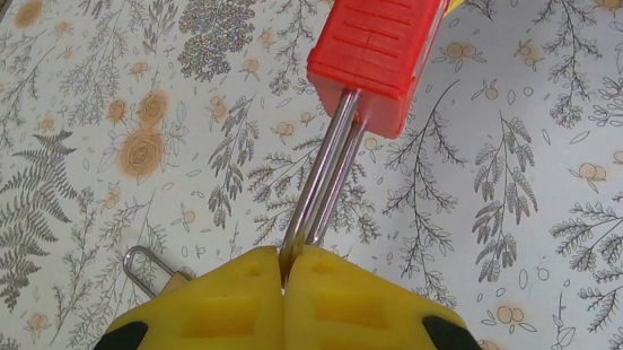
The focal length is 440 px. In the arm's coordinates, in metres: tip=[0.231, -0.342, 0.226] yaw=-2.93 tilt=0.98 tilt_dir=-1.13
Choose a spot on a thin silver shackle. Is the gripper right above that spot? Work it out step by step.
Thin silver shackle: pixel (324, 166)
Going straight down, the gripper lands at: (393, 317)
Gap right in the image ≈ 0.013 m (as if seen from straight overhead; perspective puts the point's pixel left of the landing spot)
Gap up in the image ≈ 0.017 m
Image right, in the arm's axes = (cos(yaw), sin(yaw)) = (cos(-2.93), sin(-2.93)) = (-0.978, -0.210)
Image up, in the arm's axes = (-sin(yaw), cos(yaw)) = (0.210, -0.978)
Move = gap right × image right + gap up × image up = 0.013 × (-0.978, -0.210) + 0.017 × (0.210, -0.978) = (-0.009, -0.019) m
Target = tip + move = (0.231, -0.342) + (-0.009, -0.019) = (0.222, -0.361) m
Distance to move = √((-0.009)² + (-0.019)²) = 0.021 m
Lined up (within 0.02 m)? 0.021 ≥ 0.02, so no
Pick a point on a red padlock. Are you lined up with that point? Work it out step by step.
Red padlock: pixel (378, 25)
Going straight down, the gripper lands at: (393, 317)
Gap right in the image ≈ 0.027 m (as if seen from straight overhead; perspective puts the point's pixel left of the landing spot)
Gap up in the image ≈ 0.040 m
Image right, in the arm's axes = (cos(yaw), sin(yaw)) = (cos(-2.93), sin(-2.93)) = (-0.978, -0.210)
Image up, in the arm's axes = (-sin(yaw), cos(yaw)) = (0.210, -0.978)
Move = gap right × image right + gap up × image up = 0.027 × (-0.978, -0.210) + 0.040 × (0.210, -0.978) = (-0.018, -0.045) m
Target = tip + move = (0.231, -0.342) + (-0.018, -0.045) = (0.213, -0.387) m
Distance to move = √((-0.018)² + (-0.045)²) = 0.048 m
Lined up (within 0.02 m)? 0.048 ≥ 0.02, so no
